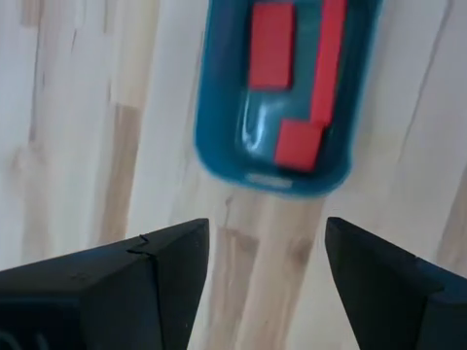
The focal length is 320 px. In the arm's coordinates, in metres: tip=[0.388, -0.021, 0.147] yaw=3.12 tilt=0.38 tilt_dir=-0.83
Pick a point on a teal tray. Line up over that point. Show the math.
Teal tray: at (214, 146)
Going straight down, the gripper lands at: (294, 197)
Gap right in the image: about -0.061 m
Gap up in the image: about 0.034 m
Image right, in the arm's axes = (cos(yaw), sin(yaw)) = (cos(3.12), sin(3.12)) = (-1.000, 0.022)
Image up, in the arm's axes = (-sin(yaw), cos(yaw)) = (-0.022, -1.000)
Move = gap right * image right + gap up * image up = -0.061 * (-1.000, 0.022) + 0.034 * (-0.022, -1.000) = (0.060, -0.035) m
Target = tip + move = (0.388, -0.021) + (0.060, -0.035) = (0.448, -0.056) m
Length of the move = sqrt(0.060^2 + (-0.035)^2) = 0.069 m
Already lined up (within 0.02 m)? 0.069 >= 0.02, so no
